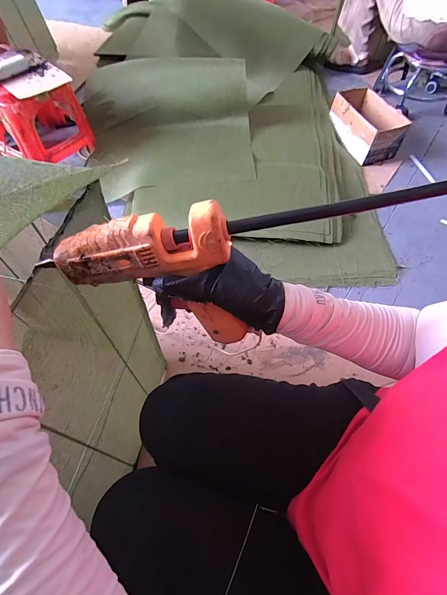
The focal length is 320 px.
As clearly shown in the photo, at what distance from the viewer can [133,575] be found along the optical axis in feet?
0.915

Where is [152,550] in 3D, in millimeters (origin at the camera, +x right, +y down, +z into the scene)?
(-72, 258, 301)

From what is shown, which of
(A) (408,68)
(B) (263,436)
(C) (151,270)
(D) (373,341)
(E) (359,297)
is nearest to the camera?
(C) (151,270)

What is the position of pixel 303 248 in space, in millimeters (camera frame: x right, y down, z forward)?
(259, -149, 1054)

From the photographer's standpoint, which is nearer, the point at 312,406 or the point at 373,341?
the point at 373,341

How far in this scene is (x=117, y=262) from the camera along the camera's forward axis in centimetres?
28.6

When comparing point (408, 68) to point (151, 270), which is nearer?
point (151, 270)

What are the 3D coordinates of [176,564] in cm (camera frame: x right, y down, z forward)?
(-4.8, 27.3, 30.0)

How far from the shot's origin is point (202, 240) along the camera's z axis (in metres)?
0.266

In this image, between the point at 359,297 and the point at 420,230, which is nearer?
the point at 359,297

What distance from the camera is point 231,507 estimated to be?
358 mm

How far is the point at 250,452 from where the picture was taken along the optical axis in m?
0.405

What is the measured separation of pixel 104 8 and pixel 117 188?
1801 millimetres

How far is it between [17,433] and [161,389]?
25.9 cm

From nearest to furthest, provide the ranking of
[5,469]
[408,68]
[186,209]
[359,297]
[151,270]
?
[5,469] → [151,270] → [359,297] → [186,209] → [408,68]

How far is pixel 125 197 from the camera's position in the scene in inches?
46.83

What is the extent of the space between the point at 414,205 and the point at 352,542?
48.94 inches

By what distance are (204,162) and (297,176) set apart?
1.099ft

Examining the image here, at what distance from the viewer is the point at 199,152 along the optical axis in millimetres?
1173

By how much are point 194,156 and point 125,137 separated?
0.425 m

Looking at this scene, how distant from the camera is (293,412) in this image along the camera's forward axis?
43.1 centimetres

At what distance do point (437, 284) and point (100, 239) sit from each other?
1.081 m

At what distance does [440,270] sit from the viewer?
3.446 ft
